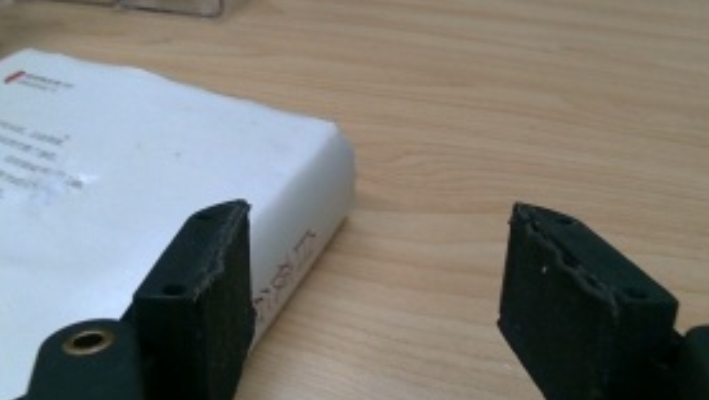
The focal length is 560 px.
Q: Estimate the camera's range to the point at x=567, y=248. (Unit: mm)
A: 84
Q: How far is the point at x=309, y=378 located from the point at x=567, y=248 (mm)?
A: 91
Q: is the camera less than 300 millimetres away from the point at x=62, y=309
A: yes
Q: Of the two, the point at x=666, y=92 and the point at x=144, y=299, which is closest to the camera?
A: point at x=144, y=299
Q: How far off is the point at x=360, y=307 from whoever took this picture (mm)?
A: 172
